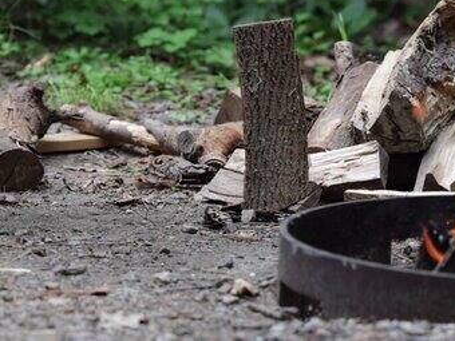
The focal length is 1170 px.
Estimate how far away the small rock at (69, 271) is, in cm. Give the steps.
Edge pixels: (55, 271), (86, 271)
Real size ≈ 11.0 cm
Size in pixels = 86 − 55 = 31 px
Distance = focal length × real size / size in pixels = 1170 × 11.0 / 31 = 415.2 cm
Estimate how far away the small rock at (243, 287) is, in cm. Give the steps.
Edge pixels: (228, 291), (258, 291)
Real size ≈ 10.0 cm
Size in pixels = 258 − 228 = 30 px
Distance = focal length × real size / size in pixels = 1170 × 10.0 / 30 = 390.0 cm
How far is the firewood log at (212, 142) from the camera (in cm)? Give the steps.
Edge pixels: (182, 144), (243, 144)
Real size ≈ 32.2 cm
Size in pixels = 243 − 182 = 61 px
Distance = focal length × real size / size in pixels = 1170 × 32.2 / 61 = 617.6 cm
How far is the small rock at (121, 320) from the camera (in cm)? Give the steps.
Edge pixels: (99, 320), (144, 320)
Real size ≈ 13.5 cm
Size in pixels = 144 − 99 = 45 px
Distance = focal length × real size / size in pixels = 1170 × 13.5 / 45 = 351.0 cm
